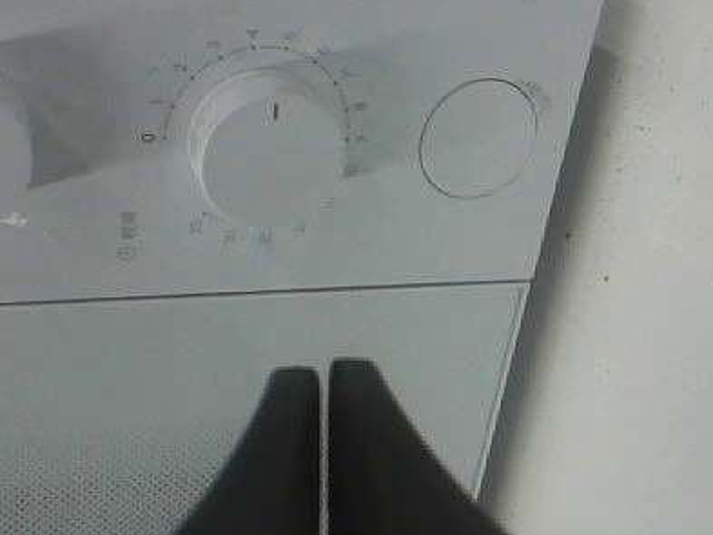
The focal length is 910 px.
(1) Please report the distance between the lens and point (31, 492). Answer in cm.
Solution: Estimated at 26.4 centimeters.
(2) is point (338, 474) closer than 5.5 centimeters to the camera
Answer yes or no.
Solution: No.
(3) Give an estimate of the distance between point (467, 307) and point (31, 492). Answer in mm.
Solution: Approximately 137 millimeters.
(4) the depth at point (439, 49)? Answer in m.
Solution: The depth is 0.231 meters.
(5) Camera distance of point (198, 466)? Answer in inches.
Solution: Depth: 10.9 inches.
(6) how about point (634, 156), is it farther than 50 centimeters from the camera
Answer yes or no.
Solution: No.
